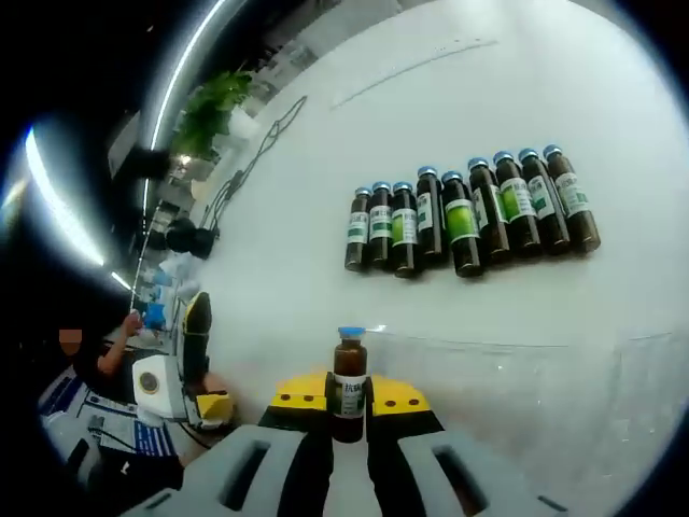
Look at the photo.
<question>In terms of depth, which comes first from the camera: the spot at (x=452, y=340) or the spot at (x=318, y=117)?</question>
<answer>I'd say the spot at (x=452, y=340).</answer>
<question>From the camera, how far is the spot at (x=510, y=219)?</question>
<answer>Roughly 10 cm.</answer>
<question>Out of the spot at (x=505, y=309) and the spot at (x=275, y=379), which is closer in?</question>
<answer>It looks like the spot at (x=505, y=309) is nearer.</answer>
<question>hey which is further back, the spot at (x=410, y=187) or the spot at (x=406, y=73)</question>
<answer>Farther: the spot at (x=406, y=73)</answer>
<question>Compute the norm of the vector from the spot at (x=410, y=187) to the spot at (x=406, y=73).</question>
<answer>Looks like 22 cm.</answer>
